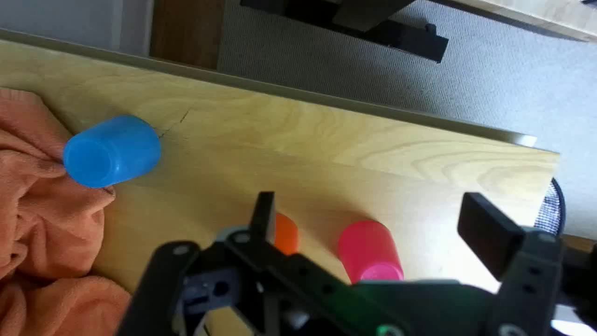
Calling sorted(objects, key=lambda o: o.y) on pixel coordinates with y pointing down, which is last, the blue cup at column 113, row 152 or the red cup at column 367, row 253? the red cup
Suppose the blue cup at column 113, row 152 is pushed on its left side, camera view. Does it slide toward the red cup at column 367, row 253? yes
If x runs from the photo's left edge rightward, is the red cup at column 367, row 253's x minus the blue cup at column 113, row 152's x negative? no
